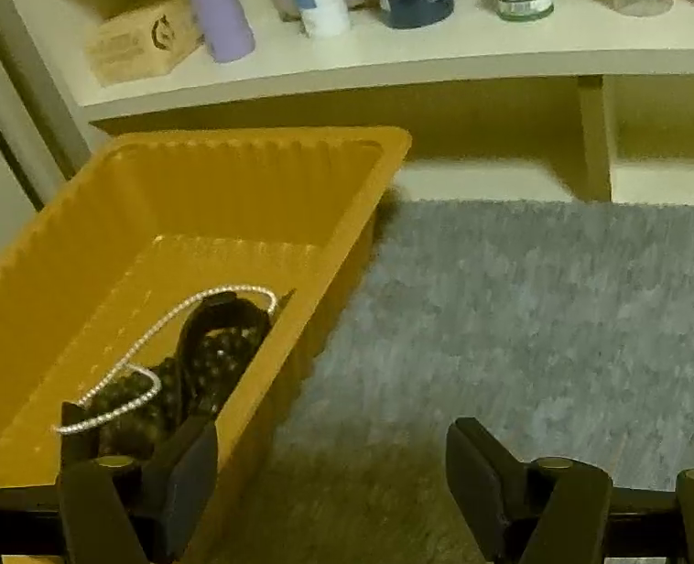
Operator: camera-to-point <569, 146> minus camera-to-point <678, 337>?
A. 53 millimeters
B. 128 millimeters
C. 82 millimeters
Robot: B
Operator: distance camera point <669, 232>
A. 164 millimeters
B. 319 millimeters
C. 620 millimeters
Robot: B
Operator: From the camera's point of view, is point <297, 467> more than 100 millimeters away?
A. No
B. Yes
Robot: B
